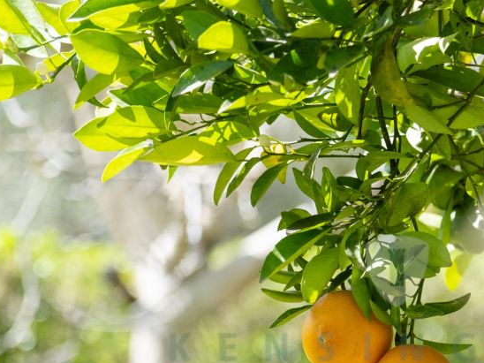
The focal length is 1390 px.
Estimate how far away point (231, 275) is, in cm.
377.8
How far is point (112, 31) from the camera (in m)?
1.076
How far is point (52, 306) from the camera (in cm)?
541.9
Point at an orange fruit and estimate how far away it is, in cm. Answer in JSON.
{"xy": [344, 338], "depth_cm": 110.9}
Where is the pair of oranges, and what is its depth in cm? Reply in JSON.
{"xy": [370, 351], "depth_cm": 113.3}
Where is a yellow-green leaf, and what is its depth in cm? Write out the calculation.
Location: (189, 152)
Edge pixels: (141, 157), (230, 151)
Apparent span = sqrt((230 - 141)**2 + (157 - 151)**2) = 89 px
Actual span ~ 6.9 cm
Depth = focal length * actual span / apparent span = 1390 * 6.9 / 89 = 107.8 cm
